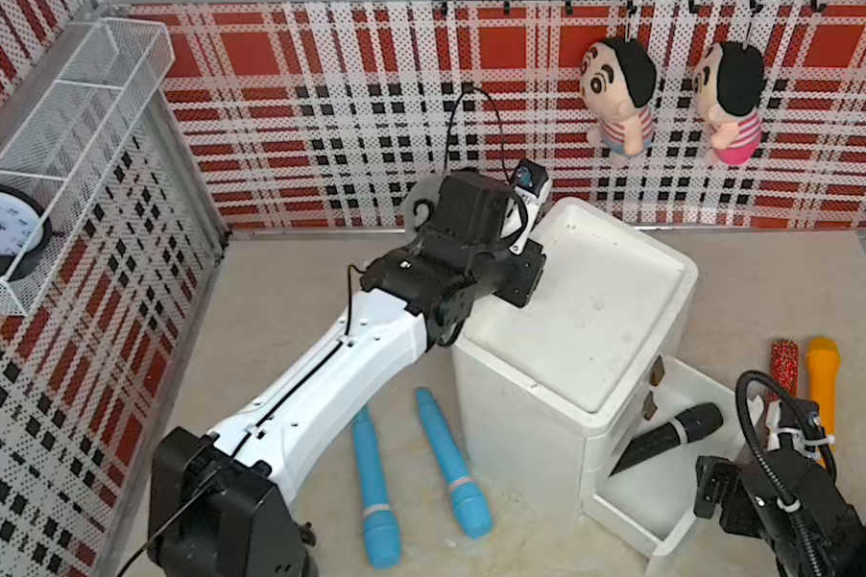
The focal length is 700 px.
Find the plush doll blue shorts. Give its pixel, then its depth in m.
(618, 81), 0.930 m
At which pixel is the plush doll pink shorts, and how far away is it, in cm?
(731, 78), 94.4 cm
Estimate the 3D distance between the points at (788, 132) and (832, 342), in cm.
34.7
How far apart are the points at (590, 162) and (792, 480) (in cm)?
73.1
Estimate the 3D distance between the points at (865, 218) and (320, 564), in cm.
106.1
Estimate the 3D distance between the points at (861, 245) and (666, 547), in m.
0.706
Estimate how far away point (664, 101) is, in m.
1.097
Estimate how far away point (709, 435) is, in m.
0.948
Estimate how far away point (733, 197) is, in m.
1.250
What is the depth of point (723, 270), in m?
0.852
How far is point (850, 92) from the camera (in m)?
1.071
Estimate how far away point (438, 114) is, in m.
1.104
